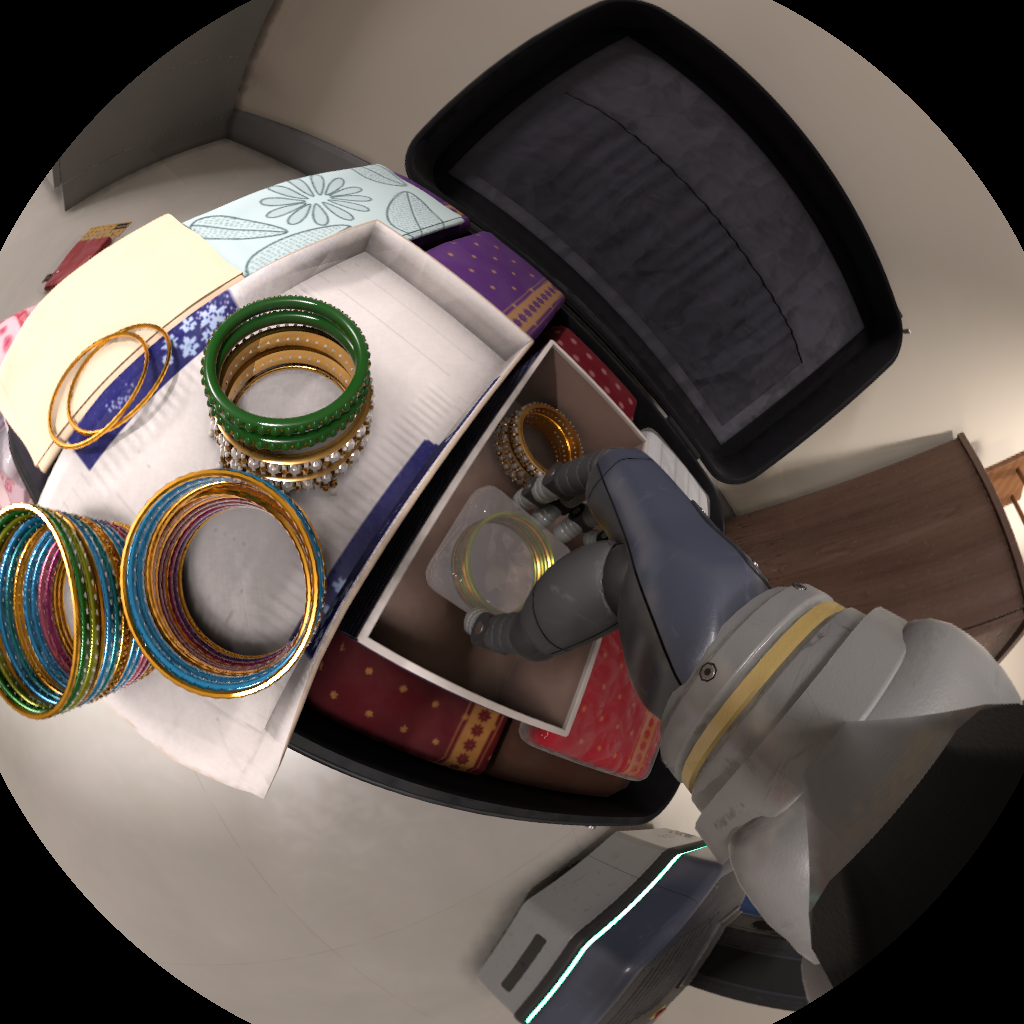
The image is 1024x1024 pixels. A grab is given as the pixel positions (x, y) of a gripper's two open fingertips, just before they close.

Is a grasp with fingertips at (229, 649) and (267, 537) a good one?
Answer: No

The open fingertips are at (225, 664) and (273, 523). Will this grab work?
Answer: No

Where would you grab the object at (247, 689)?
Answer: [[212, 705], [272, 474]]

